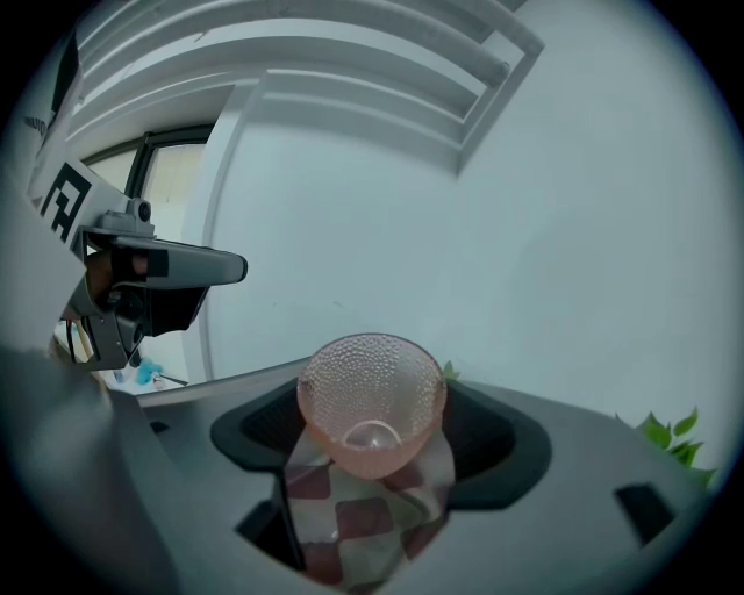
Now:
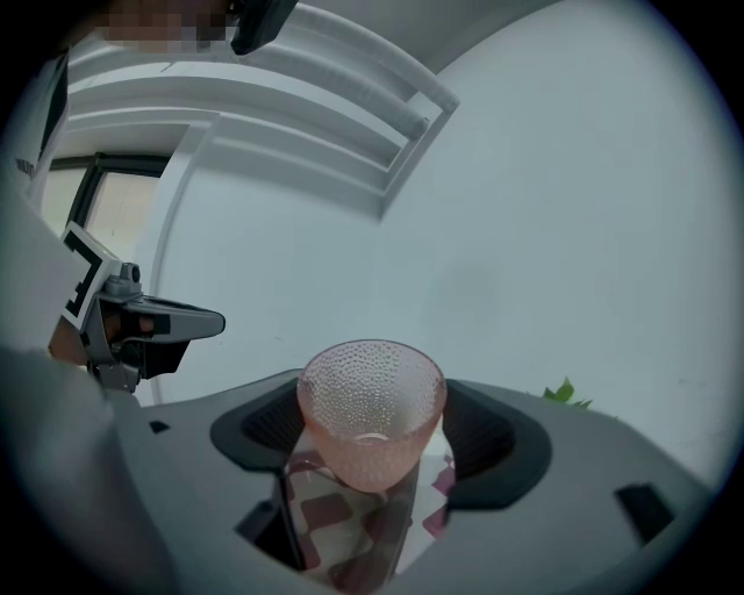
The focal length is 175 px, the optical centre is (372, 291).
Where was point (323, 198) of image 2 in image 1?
[391, 148]
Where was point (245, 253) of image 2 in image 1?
[303, 209]
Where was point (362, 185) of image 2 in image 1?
[434, 136]
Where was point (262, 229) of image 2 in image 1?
[321, 182]
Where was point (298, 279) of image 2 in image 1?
[360, 239]
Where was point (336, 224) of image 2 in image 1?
[406, 179]
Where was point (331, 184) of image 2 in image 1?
[399, 133]
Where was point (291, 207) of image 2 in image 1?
[354, 158]
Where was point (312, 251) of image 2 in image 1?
[377, 208]
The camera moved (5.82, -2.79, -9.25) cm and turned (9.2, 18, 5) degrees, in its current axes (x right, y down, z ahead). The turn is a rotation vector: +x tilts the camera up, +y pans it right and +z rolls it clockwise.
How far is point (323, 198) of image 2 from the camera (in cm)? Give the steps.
Match in image 1: (391, 148)
Lens distortion: too large to triangulate
Depth ≈ 73.3 cm
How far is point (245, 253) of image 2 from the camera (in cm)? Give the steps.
Match in image 1: (303, 209)
Lens distortion: too large to triangulate
Depth ≈ 57.8 cm
